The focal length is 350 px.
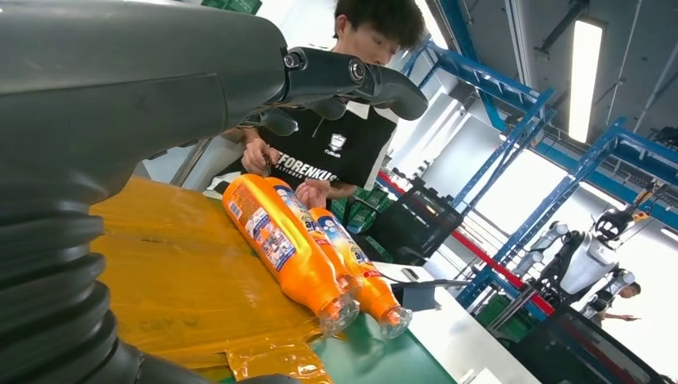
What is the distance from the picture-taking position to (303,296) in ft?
1.626
